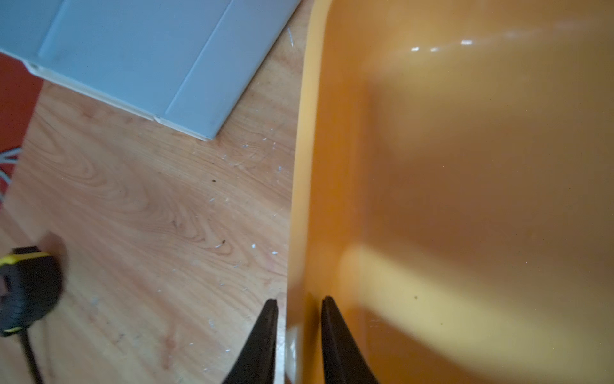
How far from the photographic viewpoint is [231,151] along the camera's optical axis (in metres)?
0.188

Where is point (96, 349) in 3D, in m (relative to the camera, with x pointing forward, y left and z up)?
(0.226, 0.216, -0.159)

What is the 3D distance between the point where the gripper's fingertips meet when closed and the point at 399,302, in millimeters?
71

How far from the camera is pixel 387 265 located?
0.443 feet

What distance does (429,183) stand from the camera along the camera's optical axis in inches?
5.22

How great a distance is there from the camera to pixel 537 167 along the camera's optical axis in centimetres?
11.6

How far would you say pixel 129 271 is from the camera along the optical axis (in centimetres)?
21.9

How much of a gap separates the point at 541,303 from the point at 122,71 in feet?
0.881

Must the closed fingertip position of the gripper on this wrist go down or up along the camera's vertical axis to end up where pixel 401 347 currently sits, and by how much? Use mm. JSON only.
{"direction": "down", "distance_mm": 37}

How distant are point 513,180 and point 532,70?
0.190 feet

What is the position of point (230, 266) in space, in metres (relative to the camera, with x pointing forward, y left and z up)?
(0.180, 0.060, -0.061)

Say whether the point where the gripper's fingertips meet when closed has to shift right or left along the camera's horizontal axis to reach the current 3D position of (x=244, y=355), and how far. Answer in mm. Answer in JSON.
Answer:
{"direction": "left", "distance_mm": 18}

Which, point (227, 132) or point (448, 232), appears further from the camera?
point (227, 132)

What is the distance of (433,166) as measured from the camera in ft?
0.435

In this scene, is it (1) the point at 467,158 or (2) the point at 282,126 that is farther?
(2) the point at 282,126

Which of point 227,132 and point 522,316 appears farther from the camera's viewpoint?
point 227,132

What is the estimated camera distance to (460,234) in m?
0.125

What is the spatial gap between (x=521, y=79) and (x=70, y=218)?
43.4 cm

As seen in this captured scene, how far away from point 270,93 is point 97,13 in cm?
10.7

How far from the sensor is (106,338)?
0.222 metres

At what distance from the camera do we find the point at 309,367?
0.076 meters

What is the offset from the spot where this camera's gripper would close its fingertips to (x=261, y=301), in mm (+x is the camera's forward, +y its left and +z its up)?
(73, 31, -32)

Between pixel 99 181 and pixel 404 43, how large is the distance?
32.4 cm

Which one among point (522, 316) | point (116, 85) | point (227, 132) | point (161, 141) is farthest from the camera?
point (161, 141)

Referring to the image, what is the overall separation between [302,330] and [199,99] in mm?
167

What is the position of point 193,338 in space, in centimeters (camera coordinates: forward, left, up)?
(18.7, 9.3, -12.2)

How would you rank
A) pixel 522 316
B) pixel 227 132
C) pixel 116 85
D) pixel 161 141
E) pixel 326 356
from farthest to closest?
pixel 161 141, pixel 227 132, pixel 116 85, pixel 522 316, pixel 326 356
